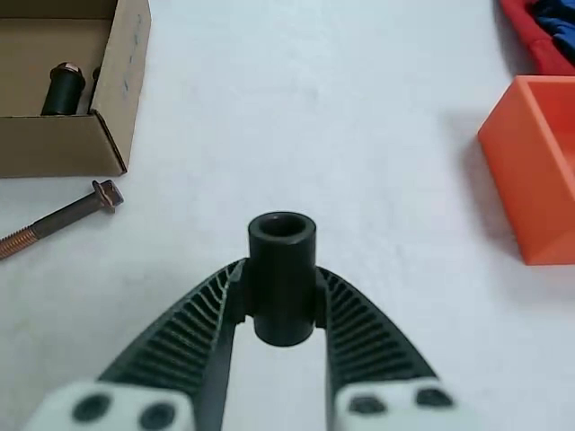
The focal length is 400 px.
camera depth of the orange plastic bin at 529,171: 23.4 cm
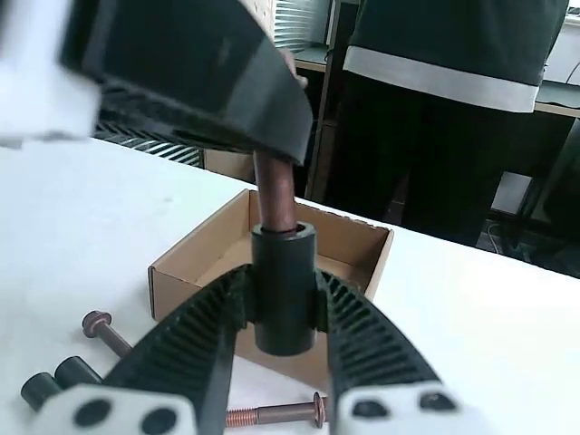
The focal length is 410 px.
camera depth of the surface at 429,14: 62.6 cm
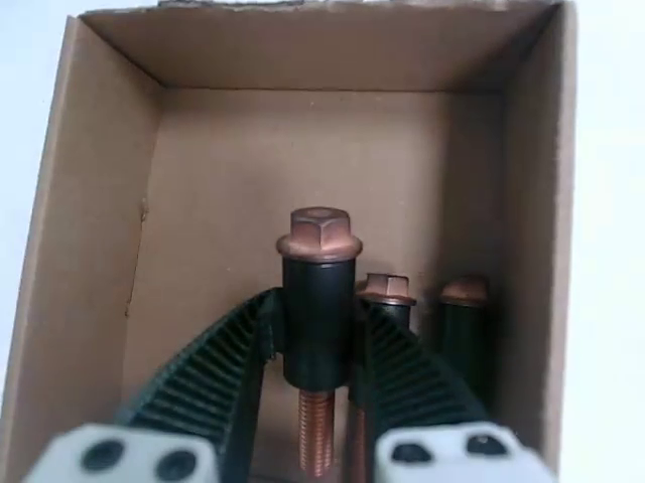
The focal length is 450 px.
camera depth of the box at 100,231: 17.0 cm
